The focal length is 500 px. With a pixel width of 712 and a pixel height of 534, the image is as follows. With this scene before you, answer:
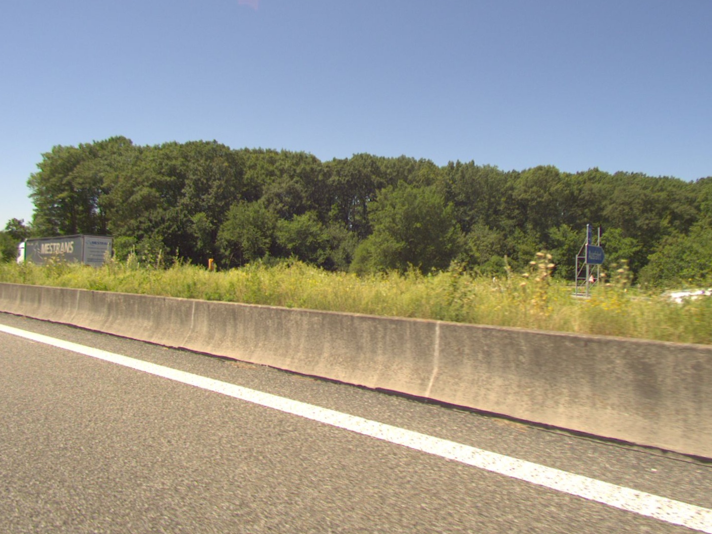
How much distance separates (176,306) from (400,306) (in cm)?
404

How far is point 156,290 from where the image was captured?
9213mm

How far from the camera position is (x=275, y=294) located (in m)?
7.58

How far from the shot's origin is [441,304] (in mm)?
5565

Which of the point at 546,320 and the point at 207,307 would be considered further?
the point at 207,307

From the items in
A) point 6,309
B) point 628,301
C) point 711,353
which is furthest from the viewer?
point 6,309

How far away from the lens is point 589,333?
4330 mm

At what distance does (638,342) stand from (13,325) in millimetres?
12227

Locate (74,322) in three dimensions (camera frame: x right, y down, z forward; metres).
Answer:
(-5.89, 1.13, 10.57)

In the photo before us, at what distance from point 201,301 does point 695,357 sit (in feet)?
21.2

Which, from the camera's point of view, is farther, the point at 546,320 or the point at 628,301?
the point at 628,301

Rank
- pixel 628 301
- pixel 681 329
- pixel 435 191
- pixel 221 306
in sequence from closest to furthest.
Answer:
1. pixel 681 329
2. pixel 628 301
3. pixel 221 306
4. pixel 435 191

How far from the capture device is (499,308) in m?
5.19

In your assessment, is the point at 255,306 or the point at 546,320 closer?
the point at 546,320

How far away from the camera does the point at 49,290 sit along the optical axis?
11.9 meters

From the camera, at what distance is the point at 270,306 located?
22.6 feet

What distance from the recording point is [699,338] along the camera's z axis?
405cm

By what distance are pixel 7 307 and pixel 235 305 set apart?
9.94 m

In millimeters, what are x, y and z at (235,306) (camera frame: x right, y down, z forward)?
(-1731, 544, 7248)

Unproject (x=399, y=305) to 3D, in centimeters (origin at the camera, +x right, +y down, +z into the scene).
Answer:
(53, 45, 613)

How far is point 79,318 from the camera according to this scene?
10573mm

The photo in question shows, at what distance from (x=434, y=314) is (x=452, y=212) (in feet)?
208

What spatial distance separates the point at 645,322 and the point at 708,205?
72.9 metres
